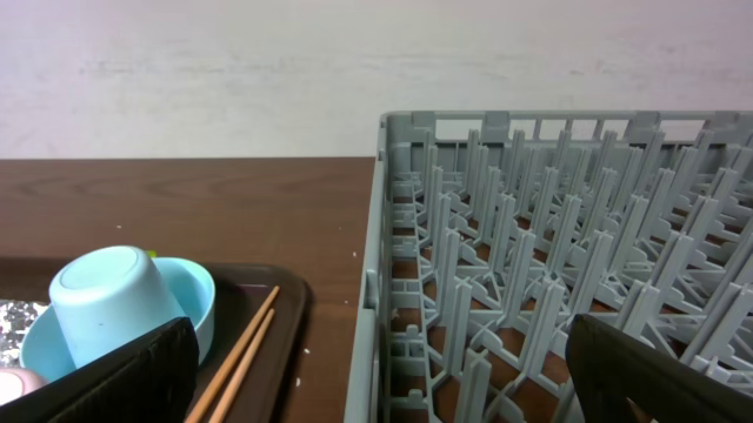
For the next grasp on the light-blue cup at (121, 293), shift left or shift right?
Pretty sure it's left.

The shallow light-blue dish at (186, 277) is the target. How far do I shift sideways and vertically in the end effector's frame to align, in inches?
It's 6.0 inches to the left and 4.2 inches down.

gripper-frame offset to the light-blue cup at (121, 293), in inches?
In the gripper's frame, the offset from the fingertips to the light-blue cup at (121, 293) is 6.1 inches to the left, 2.8 inches down and 4.6 inches forward.

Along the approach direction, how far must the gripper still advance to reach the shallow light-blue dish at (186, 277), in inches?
7.2 inches ahead.

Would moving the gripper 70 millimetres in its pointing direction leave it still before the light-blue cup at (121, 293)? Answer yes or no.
yes

